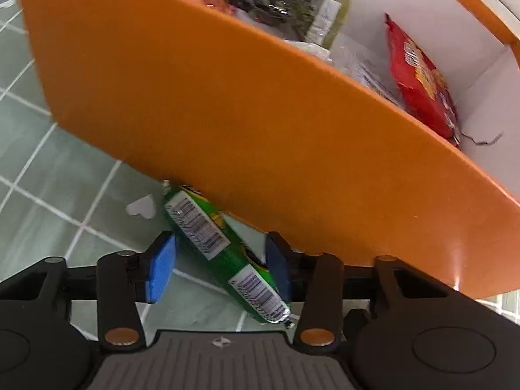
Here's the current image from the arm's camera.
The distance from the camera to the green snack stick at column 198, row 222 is 15.9 centimetres.
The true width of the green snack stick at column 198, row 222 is 2.1 centimetres.
